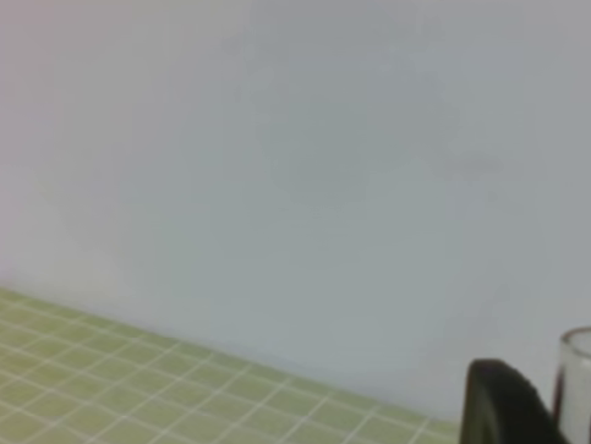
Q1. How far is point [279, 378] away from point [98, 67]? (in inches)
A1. I get 14.2 inches.

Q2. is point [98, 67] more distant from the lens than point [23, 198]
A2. No

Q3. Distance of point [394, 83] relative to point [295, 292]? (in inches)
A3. It comes to 8.8 inches.

